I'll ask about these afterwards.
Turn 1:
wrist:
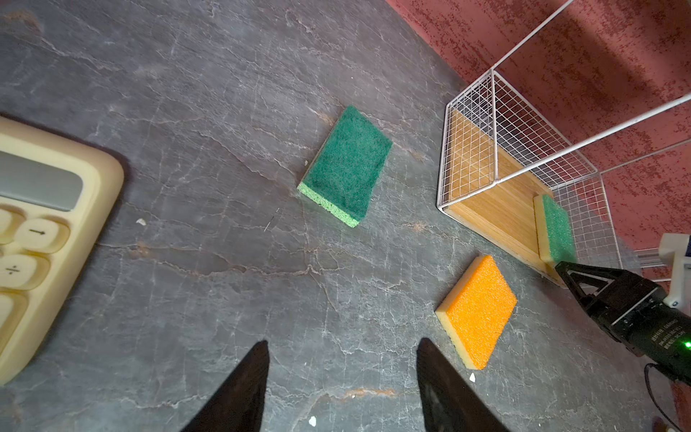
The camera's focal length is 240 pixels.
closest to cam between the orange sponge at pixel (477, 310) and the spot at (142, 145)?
the spot at (142, 145)
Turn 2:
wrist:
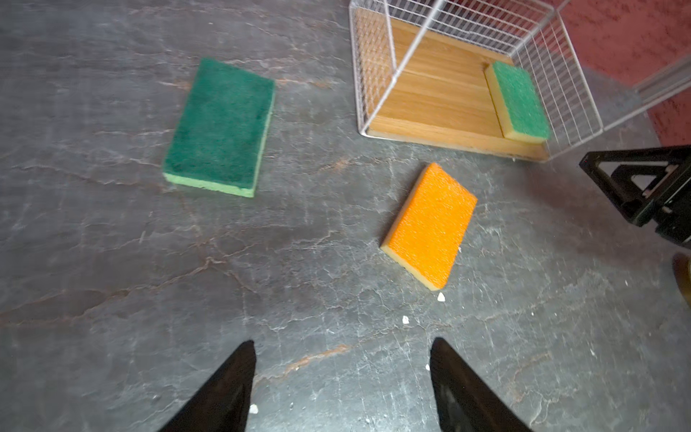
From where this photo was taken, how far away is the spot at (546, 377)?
approximately 26.1 cm
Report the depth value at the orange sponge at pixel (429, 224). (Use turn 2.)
approximately 25.2 cm
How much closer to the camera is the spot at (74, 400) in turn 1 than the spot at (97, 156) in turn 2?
6.0 cm
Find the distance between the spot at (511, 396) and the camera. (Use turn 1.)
approximately 29.4 cm
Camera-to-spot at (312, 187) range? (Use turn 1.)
approximately 22.7 cm
